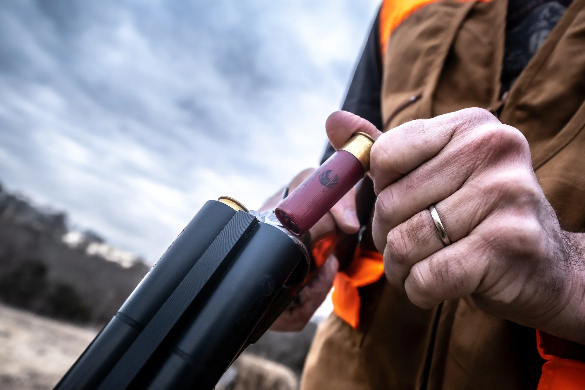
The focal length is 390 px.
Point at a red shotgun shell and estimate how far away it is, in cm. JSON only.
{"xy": [325, 186], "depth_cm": 20.3}
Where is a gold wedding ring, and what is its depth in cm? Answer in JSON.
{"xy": [439, 225], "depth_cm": 17.5}
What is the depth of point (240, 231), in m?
0.192
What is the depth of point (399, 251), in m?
0.186
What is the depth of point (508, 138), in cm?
17.2
